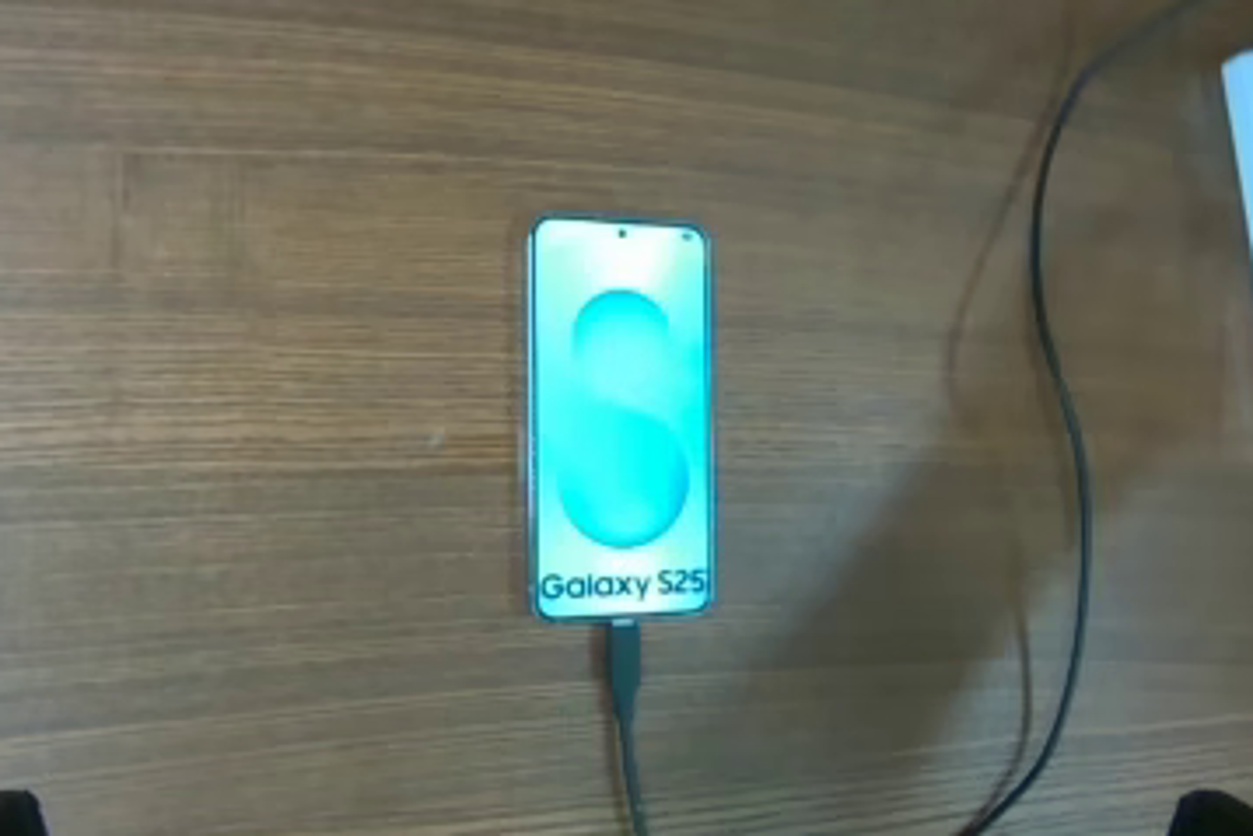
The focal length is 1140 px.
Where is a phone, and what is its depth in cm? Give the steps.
Location: (617, 271)
Edges: (619, 222), (619, 617)
Size in the image = 617 - 222 = 395 px
Actual size ≈ 14.5 cm
Depth = focal length × actual size / size in the image = 1140 × 14.5 / 395 = 41.8 cm
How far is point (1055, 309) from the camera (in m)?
0.50
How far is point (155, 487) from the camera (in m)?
0.37
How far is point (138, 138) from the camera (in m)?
0.37
